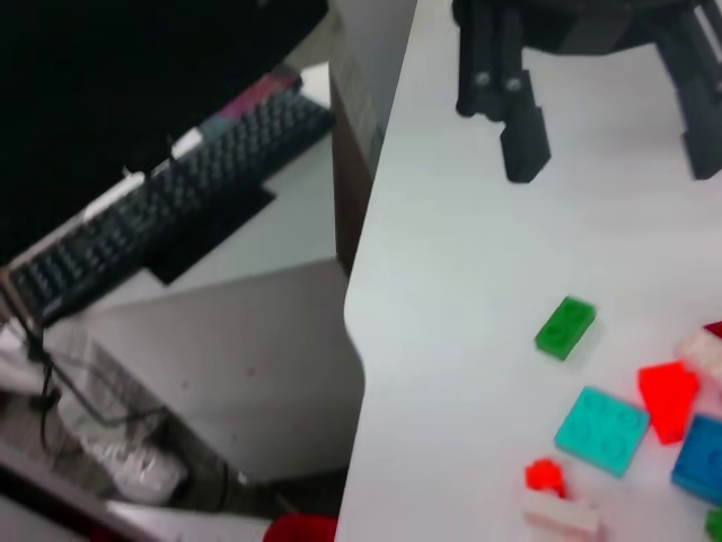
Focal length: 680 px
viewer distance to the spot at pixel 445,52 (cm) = 54
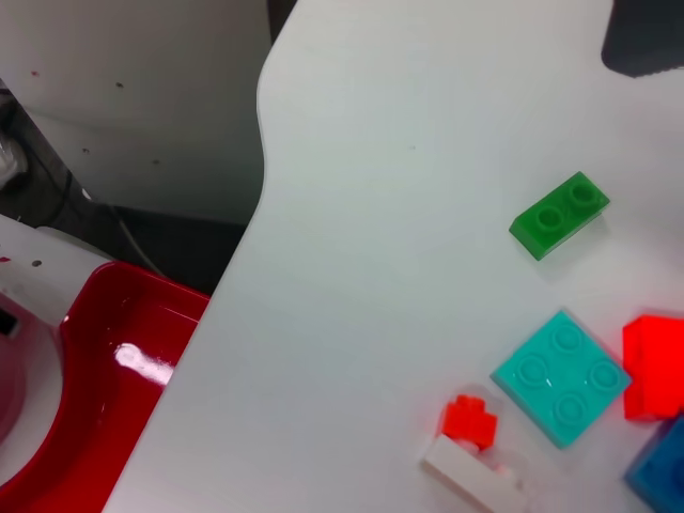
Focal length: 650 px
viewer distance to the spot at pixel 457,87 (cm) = 26
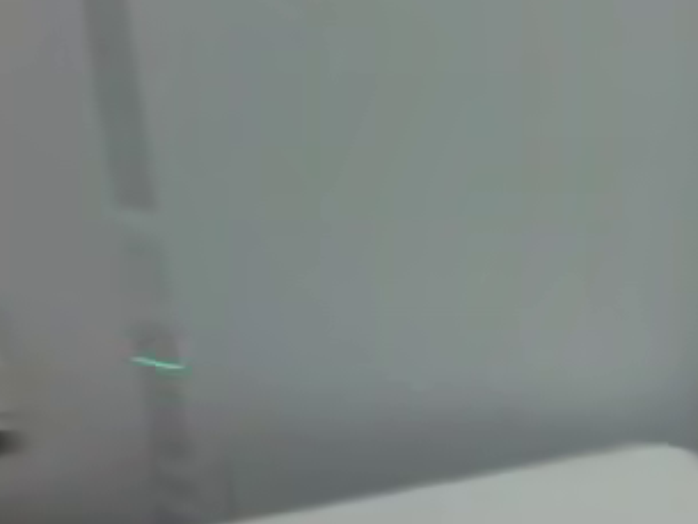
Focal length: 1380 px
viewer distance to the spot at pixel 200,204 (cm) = 71
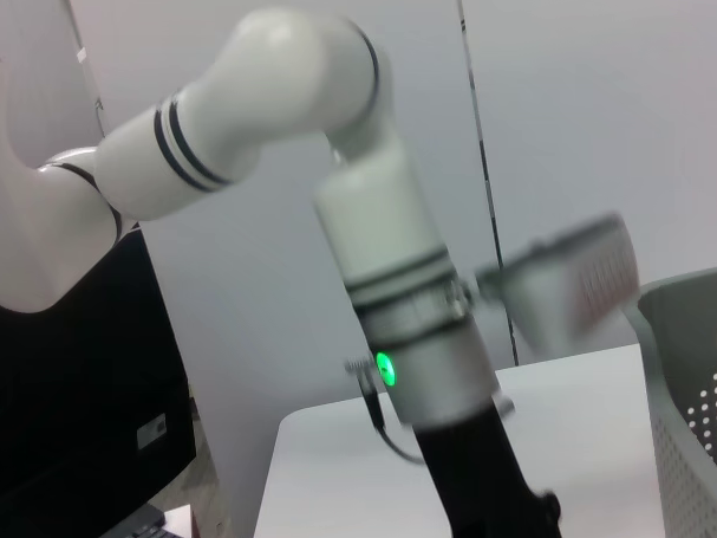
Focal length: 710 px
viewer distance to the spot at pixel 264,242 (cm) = 82
